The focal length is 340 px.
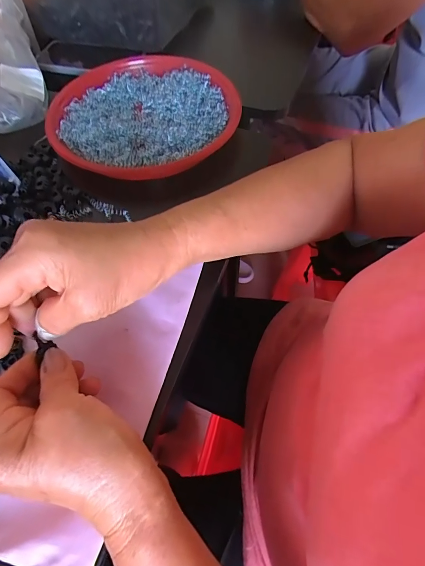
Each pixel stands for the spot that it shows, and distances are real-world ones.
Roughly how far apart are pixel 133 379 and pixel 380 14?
0.652 metres

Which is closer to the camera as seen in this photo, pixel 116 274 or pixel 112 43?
pixel 116 274

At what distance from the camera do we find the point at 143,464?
19.4 centimetres

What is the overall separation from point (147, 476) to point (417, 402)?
154mm

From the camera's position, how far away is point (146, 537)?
18.0 centimetres

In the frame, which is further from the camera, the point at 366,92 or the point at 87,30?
the point at 366,92

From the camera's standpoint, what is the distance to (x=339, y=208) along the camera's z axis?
300 millimetres

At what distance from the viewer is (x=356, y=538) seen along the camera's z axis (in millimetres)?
161

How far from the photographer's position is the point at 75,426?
0.186 metres

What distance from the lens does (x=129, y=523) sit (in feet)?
0.595

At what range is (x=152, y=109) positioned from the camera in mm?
437

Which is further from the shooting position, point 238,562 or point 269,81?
point 269,81

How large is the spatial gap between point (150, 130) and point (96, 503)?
1.263 ft

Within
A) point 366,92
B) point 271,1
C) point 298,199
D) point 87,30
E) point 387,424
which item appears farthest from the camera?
point 366,92

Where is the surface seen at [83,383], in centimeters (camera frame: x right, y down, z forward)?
(-9.3, 7.3, 24.2)

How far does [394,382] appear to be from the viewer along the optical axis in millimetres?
188

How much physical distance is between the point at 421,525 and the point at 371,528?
0.022m

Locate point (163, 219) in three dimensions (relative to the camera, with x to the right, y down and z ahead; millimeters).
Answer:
(-35, -45, 239)

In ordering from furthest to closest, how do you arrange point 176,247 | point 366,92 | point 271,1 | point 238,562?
point 366,92
point 271,1
point 238,562
point 176,247

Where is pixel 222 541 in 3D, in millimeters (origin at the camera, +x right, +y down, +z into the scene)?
(10, 260, 338)

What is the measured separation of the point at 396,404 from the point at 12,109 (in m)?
0.481

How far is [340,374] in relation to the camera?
0.701 feet

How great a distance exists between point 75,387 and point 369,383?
7.17 inches
